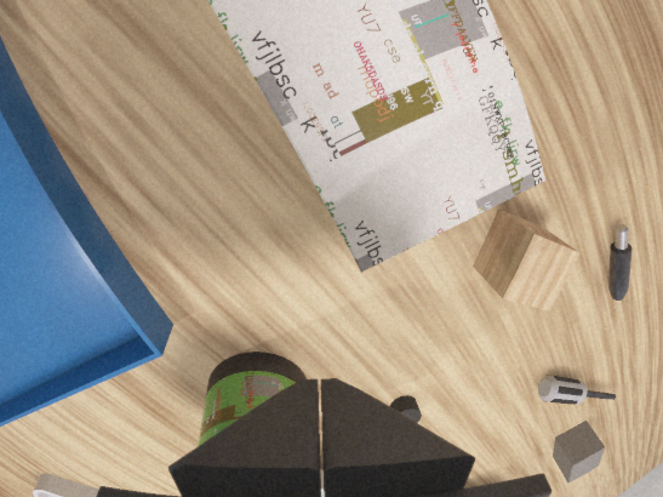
Q1. move needed by the fingertips to reach the block @ <524, 261>, gripper frame
A1. 3.4 inches to the right; 0.8 inches up; 2.0 inches forward

Q2. The box @ <392, 110>: lateral and vertical shift needed to align the TCP?
A2. 0.9 inches to the right; 3.0 inches up

Q3. Which one is closer to the fingertips here, the spot at <121, 236> or the plug?
A3. The spot at <121, 236>

